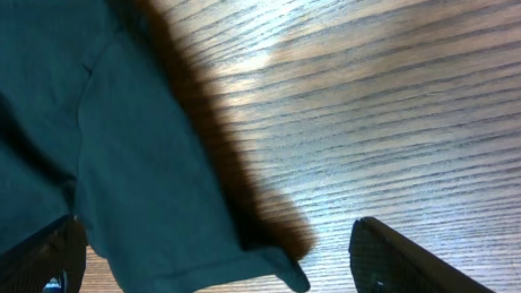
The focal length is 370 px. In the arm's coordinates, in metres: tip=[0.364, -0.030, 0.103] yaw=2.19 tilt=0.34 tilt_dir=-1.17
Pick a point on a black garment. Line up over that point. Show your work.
Black garment: at (25, 129)
Going straight down, the gripper lands at: (287, 98)
Error right in the picture: about -0.167 m
Error up in the picture: about -0.037 m
Picture right, in the arm's axes = (cos(yaw), sin(yaw)) = (cos(2.19), sin(2.19)) = (-0.580, 0.814)
Picture up, in the arm's axes = (-sin(yaw), cos(yaw)) = (-0.814, -0.580)
Move = error right * picture right + error up * picture up = -0.167 * (-0.580, 0.814) + (-0.037) * (-0.814, -0.580) = (0.127, -0.114) m
New position = tip + move = (0.364, -0.030) + (0.127, -0.114) = (0.491, -0.144) m
Distance to move = sqrt(0.127^2 + (-0.114)^2) = 0.171 m
Lined up before the move (within 0.02 m)? 0.171 >= 0.02, so no
